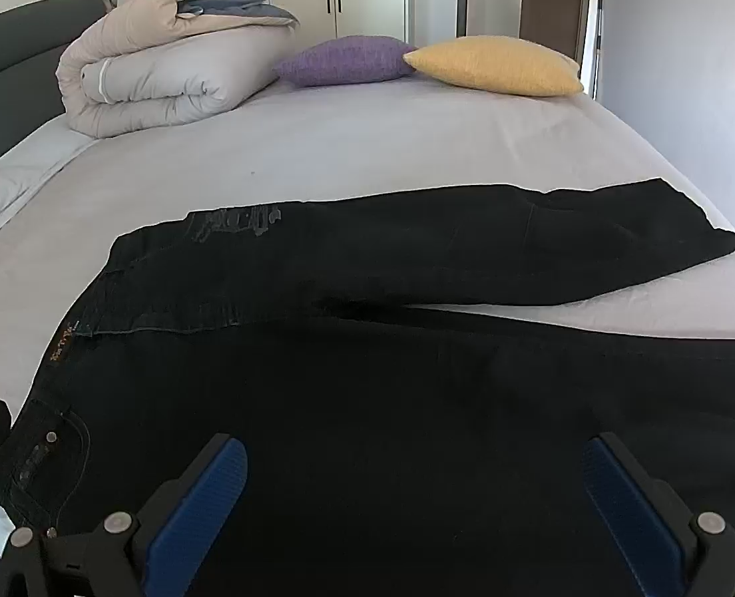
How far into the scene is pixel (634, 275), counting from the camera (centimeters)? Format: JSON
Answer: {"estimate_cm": 33.8}
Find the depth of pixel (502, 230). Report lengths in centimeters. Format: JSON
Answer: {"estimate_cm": 41.0}
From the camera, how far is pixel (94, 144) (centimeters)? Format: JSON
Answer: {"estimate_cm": 98.4}
